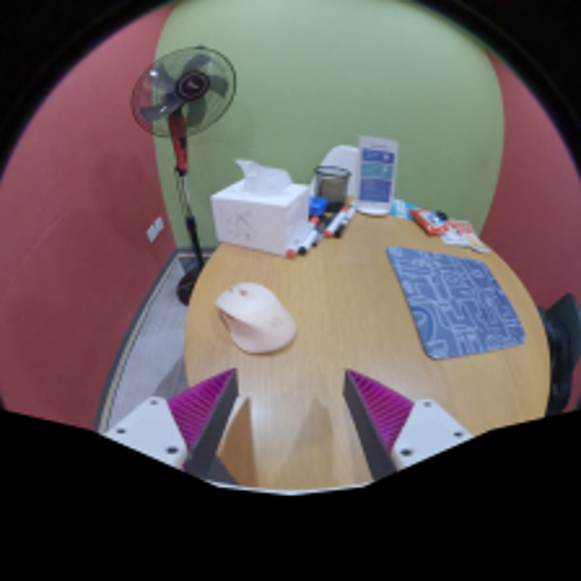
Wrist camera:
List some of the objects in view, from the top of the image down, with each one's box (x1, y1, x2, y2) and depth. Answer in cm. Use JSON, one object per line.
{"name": "white chair", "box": [319, 145, 358, 197], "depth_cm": 91.3}
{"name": "black mesh pen holder", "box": [314, 166, 350, 213], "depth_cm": 46.6}
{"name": "white tissue box", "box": [210, 179, 309, 257], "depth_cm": 34.9}
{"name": "blue whiteboard eraser", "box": [309, 197, 327, 215], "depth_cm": 45.5}
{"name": "red snack packet", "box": [410, 208, 449, 236], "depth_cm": 48.4}
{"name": "whiteboard marker", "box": [324, 208, 348, 239], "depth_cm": 43.8}
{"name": "red snack packet", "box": [446, 220, 475, 233], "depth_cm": 52.1}
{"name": "blue mouse pad", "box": [386, 246, 527, 358], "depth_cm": 30.3}
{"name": "beige computer mouse", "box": [215, 283, 296, 353], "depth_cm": 23.6}

